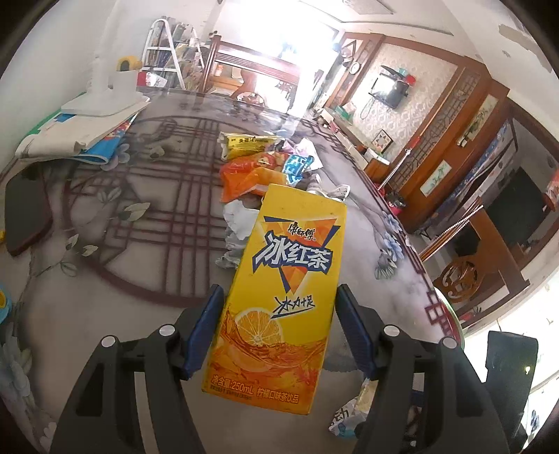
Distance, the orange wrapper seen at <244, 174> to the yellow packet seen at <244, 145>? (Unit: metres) Somewhere around 0.097 metres.
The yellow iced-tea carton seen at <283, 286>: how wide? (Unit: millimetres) 54 millimetres wide.
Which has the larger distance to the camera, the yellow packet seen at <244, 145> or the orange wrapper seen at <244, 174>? It would be the yellow packet.
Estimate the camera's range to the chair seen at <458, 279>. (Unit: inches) 23.5 inches from the camera.
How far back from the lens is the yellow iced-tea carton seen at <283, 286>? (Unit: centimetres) It's 10.8 centimetres away.
